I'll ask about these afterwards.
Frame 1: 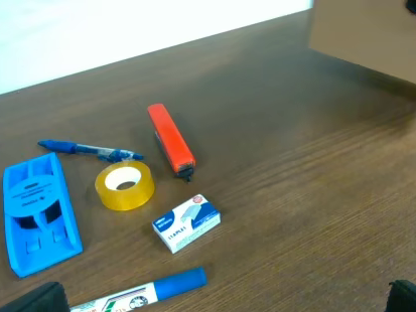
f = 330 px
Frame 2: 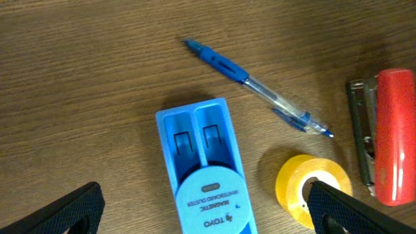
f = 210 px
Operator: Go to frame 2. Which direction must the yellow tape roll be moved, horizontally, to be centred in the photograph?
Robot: left
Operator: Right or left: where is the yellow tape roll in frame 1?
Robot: left
